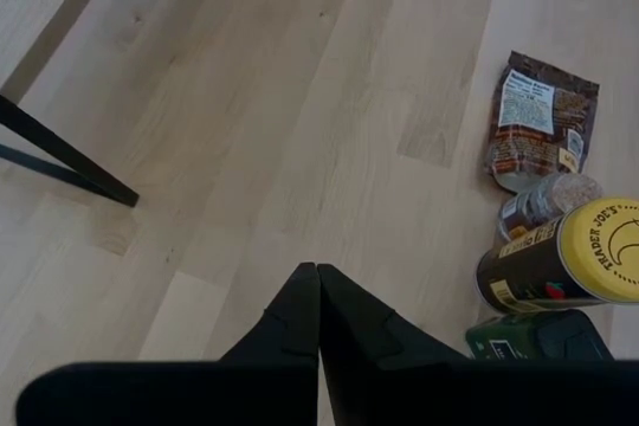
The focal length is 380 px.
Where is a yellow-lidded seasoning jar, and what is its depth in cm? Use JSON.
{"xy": [582, 262], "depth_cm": 17.1}
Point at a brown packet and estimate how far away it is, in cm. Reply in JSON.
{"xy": [546, 99], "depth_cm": 30.4}
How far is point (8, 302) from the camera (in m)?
0.285
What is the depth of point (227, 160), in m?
0.313
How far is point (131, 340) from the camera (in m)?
0.272
